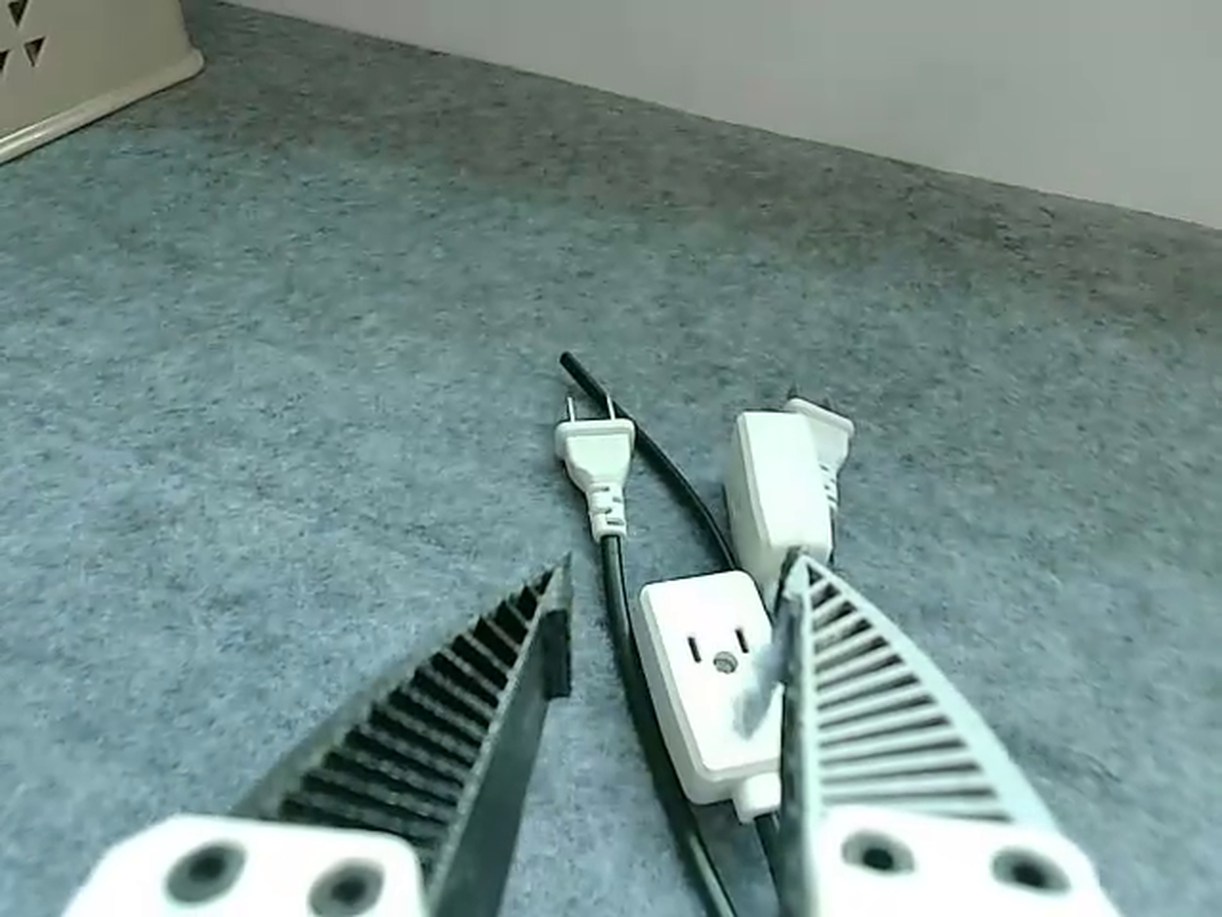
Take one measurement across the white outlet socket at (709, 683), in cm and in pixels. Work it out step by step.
Actual span: about 4.9 cm
Edge pixels: (691, 577), (729, 797)
Apparent span = sqrt((729 - 691)^2 + (797 - 577)^2) = 223 px
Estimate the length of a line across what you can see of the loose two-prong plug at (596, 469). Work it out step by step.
Actual span: about 1.7 cm
Edge pixels: (568, 469), (629, 469)
Apparent span = 629 - 568 = 61 px
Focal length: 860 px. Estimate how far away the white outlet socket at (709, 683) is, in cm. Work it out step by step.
Depth = focal length * actual span / apparent span = 860 * 4.9 / 223 = 18.9 cm
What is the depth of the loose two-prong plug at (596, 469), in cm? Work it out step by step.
Depth = focal length * actual span / apparent span = 860 * 1.7 / 61 = 24.0 cm
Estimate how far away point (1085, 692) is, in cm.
21.6
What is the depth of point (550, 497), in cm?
24.2
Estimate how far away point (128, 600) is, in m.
0.208
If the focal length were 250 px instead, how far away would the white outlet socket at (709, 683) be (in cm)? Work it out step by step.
Depth = focal length * actual span / apparent span = 250 * 4.9 / 223 = 5.5 cm
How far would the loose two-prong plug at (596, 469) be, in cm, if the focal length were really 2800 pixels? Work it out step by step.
Depth = focal length * actual span / apparent span = 2800 * 1.7 / 61 = 78.0 cm
